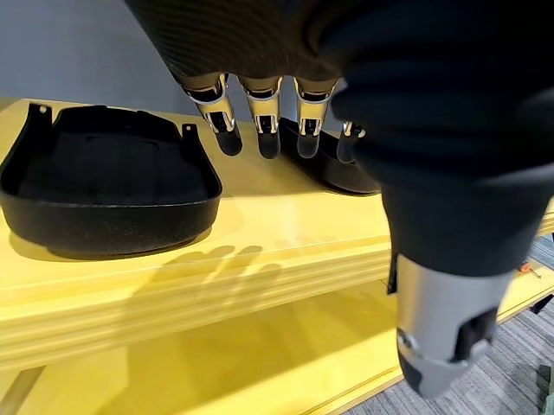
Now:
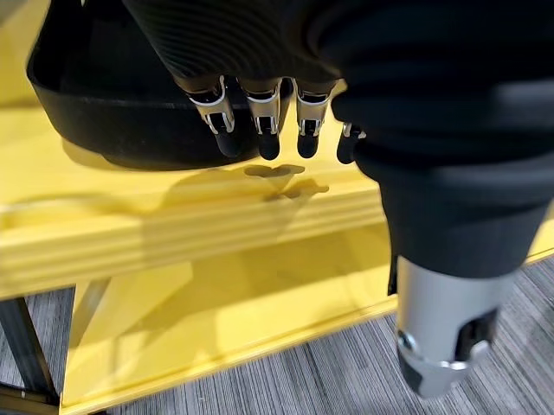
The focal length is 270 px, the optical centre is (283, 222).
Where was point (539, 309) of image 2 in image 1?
[500, 386]
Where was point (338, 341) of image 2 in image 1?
out of view
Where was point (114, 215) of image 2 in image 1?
[51, 303]
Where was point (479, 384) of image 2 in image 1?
out of view
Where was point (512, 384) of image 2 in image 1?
out of view
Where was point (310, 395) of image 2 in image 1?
out of view
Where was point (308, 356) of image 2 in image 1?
out of view
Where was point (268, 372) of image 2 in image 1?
out of view
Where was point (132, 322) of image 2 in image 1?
out of view
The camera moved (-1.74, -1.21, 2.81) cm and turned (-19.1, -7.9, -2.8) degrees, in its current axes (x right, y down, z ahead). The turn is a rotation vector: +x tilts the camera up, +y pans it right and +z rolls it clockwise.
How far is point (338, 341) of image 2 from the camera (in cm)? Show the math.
Same point in image 1: out of view, so can't triangulate
Depth by eye ≈ 62.1 cm
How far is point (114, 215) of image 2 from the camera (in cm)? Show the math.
Same point in image 1: (51, 303)
Lens distortion: small
Corrected for the turn = (51, 303) rotated by (19.1, 7.9, 2.8) degrees = (114, 198)
Shift in y = 198 - 215 = -17 px
Pixels from centre = 198 - 222 = -24 px
Depth = (focal length * move down - pixels from centre * move ahead) / shift = (270 * (-1.21) - (-24) * 2.81) / (-17) = (-326.7 - (-67.44)) / (-17) = -259.26 / (-17) = 15.3 cm
